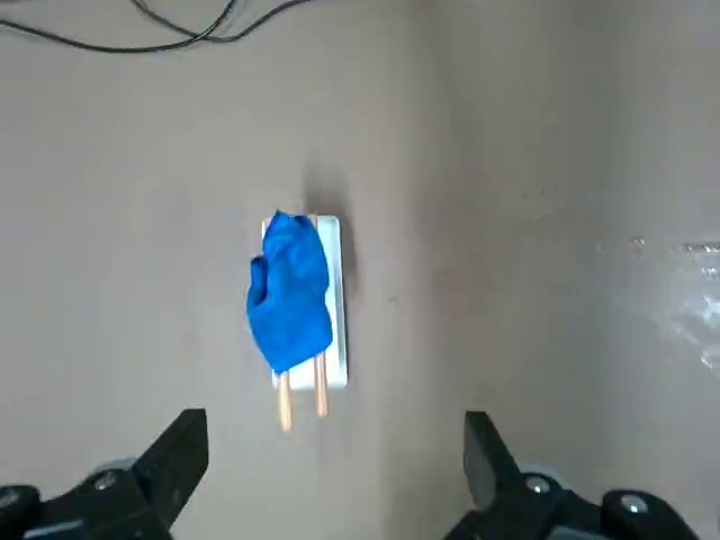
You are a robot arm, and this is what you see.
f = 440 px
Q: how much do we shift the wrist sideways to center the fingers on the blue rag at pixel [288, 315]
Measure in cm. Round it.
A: Probably 7 cm left.
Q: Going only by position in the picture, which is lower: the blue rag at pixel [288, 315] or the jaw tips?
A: In the picture, the jaw tips appear lower than the blue rag at pixel [288, 315].
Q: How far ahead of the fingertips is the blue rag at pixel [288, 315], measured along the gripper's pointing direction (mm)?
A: Approximately 285 mm.
